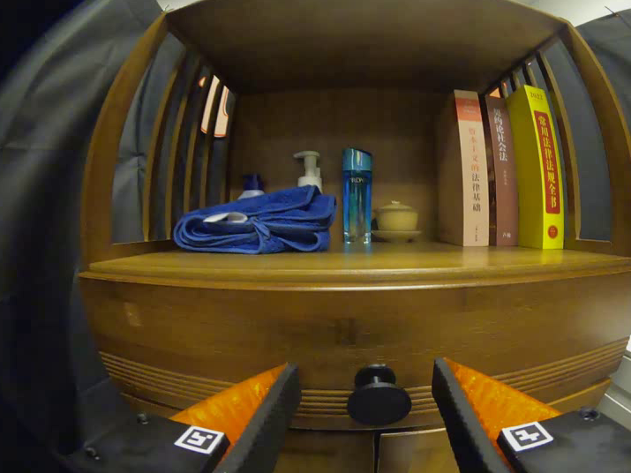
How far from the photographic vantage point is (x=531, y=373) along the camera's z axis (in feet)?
0.560

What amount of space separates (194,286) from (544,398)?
33.5 cm

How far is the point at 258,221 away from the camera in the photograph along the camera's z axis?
1.031ft

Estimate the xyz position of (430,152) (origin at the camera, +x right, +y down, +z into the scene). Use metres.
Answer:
(0.233, -0.207, 0.550)

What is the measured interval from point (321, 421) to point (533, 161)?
0.440m

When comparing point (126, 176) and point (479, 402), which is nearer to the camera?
point (479, 402)

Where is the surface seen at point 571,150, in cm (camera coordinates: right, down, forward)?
(33.8, -14.7, 26.1)

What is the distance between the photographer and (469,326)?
17.9 centimetres

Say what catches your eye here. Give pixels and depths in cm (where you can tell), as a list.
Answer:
- shut drawer [356, 339]: 19.1 cm
- folded blue towel [259, 224]: 31.1 cm
- countertop [409, 260]
- blue bottle [356, 193]: 51.1 cm
- small lidded cup [398, 218]: 47.2 cm
- pump bottle [310, 169]: 54.3 cm

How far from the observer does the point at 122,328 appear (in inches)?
8.65

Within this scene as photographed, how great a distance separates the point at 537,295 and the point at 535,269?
0.024m

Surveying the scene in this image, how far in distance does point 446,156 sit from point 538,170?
0.587 ft

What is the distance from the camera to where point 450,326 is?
18.1 centimetres

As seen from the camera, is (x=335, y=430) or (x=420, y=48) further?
(x=420, y=48)

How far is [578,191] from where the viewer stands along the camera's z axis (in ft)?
0.859

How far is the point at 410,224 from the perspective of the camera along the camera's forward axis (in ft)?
1.562

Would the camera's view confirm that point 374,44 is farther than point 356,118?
No

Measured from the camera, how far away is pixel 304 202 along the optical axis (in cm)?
36.0
